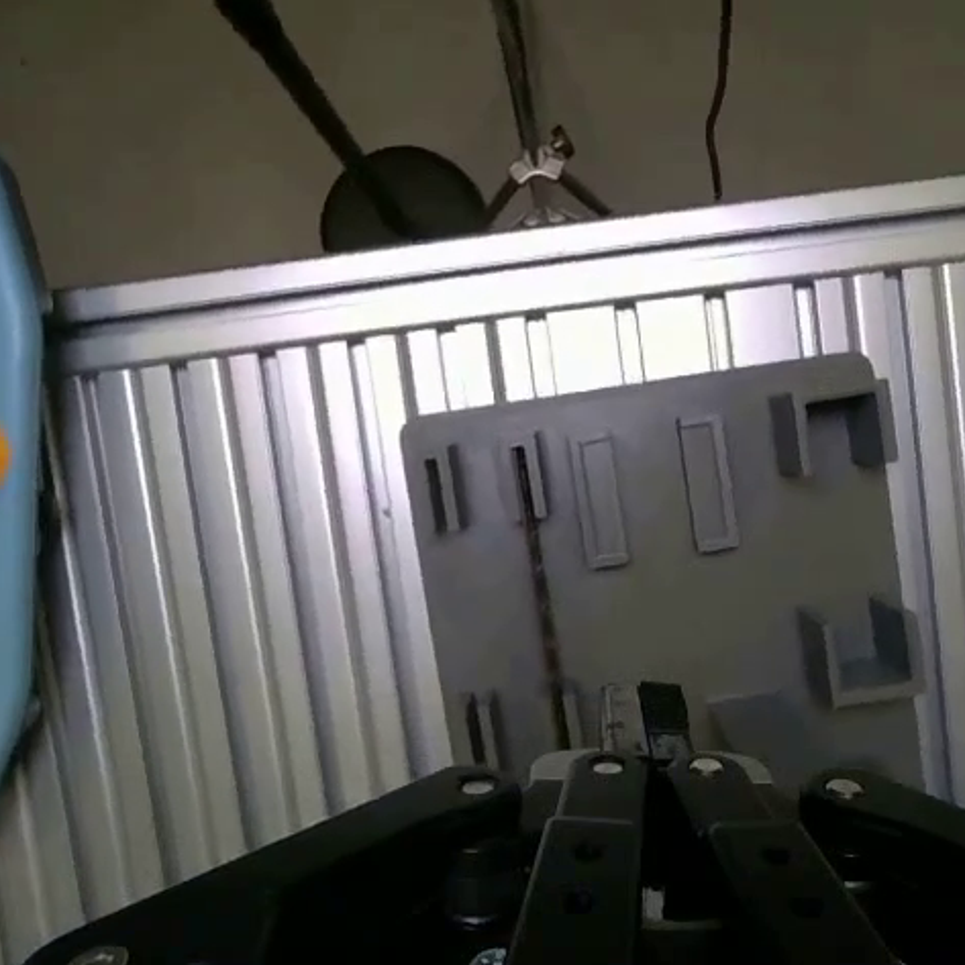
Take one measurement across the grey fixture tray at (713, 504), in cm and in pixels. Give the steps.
Physical span ≈ 20.4 cm
Opposite edges: (434, 624), (895, 566)
Span in the image = √((895 − 434)² + (624 − 566)²) = 465 px
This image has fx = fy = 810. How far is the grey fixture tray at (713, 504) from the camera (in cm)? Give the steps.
Depth = focal length × physical span ÷ span in the image = 810 × 20.4 ÷ 465 = 35.5 cm
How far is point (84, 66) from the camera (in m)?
1.132
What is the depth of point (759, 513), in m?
0.351
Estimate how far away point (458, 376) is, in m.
0.356
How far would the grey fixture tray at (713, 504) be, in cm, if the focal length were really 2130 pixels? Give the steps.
Depth = focal length × physical span ÷ span in the image = 2130 × 20.4 ÷ 465 = 93.4 cm
